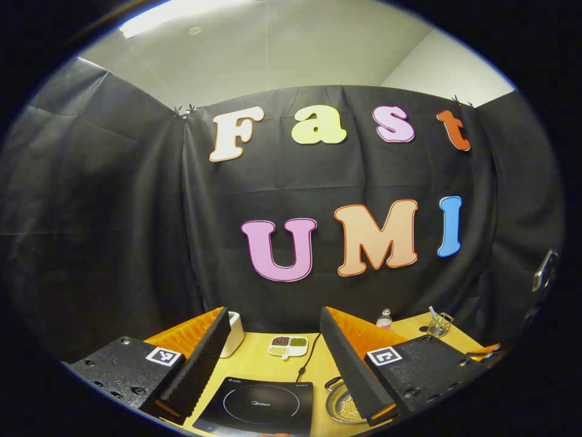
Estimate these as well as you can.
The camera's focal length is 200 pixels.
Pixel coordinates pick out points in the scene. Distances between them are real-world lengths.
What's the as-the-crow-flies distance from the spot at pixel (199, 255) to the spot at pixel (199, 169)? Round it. ~47 centimeters
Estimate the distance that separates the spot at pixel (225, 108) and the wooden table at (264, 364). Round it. ~140 centimeters
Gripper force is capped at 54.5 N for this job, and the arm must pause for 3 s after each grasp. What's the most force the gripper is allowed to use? 54.5 N
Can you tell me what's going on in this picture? A fisheye view shows a two-jawed gripper over a table with cooking things on it, in front of a black curtain decorated with colourful letters.
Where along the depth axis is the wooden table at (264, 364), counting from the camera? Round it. ~51 centimeters
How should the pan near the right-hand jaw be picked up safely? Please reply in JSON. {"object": "pan", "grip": "hold it firmly by the handle", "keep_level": true, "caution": "treat it as hot until checked, and avoid spilling what's inside"}
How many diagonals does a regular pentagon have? A regular pentagon has five diagonals.
